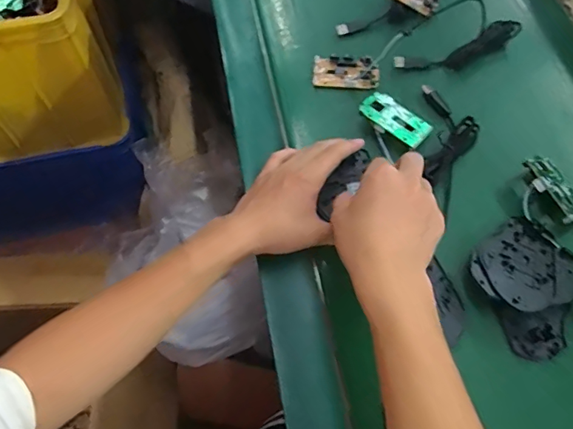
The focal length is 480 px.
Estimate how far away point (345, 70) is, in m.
0.591
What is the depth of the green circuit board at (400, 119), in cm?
54.9
